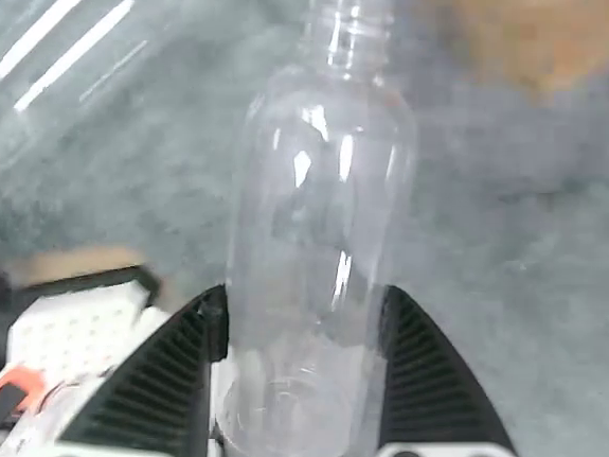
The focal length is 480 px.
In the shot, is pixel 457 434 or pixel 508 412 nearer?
pixel 457 434

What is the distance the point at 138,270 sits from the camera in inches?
8.71

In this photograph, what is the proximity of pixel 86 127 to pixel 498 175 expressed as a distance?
17.0cm

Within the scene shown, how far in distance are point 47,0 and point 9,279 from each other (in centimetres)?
12.5

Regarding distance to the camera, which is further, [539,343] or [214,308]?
[539,343]

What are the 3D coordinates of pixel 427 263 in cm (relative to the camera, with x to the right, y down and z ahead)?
(5.6, 1.6, 21.8)

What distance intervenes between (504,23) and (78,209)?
187 millimetres

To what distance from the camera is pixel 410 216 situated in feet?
0.683

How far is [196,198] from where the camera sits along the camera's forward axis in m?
0.206

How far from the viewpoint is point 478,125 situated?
7.54 inches

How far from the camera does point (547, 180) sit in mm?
200

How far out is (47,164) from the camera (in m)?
0.201

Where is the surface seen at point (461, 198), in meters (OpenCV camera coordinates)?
(0.067, -0.013, 0.205)

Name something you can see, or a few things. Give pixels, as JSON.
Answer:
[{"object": "uncapped bottle", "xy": [321, 174]}]

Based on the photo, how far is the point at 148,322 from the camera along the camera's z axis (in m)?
0.223

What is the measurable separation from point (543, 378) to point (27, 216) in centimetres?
26.0

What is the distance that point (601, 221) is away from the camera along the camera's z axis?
208 mm

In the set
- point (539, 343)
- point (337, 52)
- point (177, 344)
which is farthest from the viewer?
point (539, 343)
